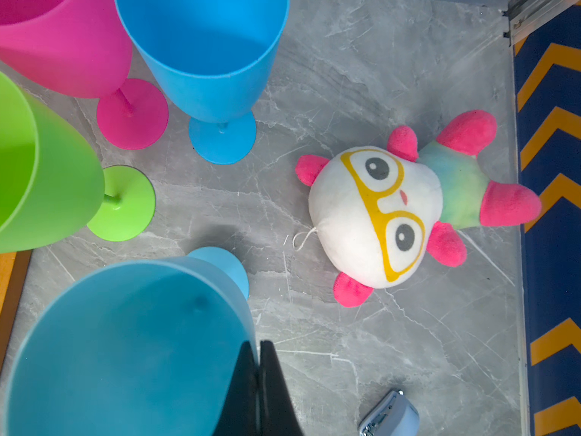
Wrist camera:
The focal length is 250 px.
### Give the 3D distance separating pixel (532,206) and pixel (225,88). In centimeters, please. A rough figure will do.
27 cm

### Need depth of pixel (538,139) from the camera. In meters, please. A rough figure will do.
0.39 m

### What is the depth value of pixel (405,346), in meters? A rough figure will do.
0.30 m

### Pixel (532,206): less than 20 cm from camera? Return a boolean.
False

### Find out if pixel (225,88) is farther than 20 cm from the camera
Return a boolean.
False

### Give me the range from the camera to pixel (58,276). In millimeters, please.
229 mm

